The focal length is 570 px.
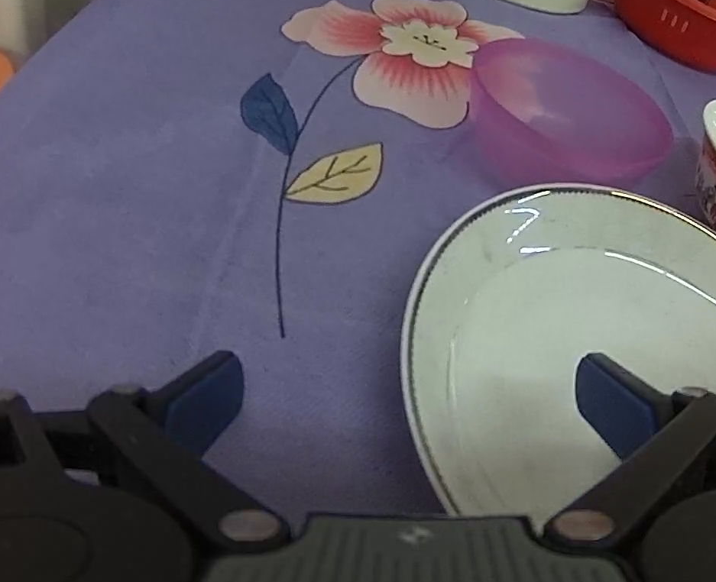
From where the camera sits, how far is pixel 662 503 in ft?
0.213

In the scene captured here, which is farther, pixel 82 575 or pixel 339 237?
pixel 339 237

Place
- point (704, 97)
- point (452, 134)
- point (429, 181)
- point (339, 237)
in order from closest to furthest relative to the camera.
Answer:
point (339, 237), point (429, 181), point (452, 134), point (704, 97)

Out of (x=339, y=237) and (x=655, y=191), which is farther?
(x=655, y=191)

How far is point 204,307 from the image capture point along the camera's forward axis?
182mm

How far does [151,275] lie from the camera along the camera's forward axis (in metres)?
0.186

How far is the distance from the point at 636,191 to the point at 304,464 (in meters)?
0.213

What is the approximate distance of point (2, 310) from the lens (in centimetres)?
16.5

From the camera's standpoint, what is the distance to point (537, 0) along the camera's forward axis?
391 mm

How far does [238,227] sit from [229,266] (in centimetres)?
1.8

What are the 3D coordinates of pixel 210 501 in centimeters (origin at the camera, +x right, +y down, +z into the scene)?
(-2.0, 2.8, 6.9)

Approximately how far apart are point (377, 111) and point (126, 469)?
0.220m

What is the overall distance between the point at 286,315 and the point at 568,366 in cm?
9.5

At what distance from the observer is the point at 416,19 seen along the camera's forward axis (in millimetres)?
338

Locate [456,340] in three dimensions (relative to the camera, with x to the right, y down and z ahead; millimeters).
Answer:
(31, 16, 180)

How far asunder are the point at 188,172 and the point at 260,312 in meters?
0.072

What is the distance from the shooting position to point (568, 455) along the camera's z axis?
15.9 cm

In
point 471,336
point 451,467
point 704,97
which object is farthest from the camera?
point 704,97

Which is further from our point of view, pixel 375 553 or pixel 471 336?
pixel 471 336

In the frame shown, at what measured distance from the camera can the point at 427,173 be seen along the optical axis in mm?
242

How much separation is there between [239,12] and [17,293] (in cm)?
22.2

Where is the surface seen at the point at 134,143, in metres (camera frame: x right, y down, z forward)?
(-0.096, -0.059, 0.222)

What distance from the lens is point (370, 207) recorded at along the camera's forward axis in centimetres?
22.3
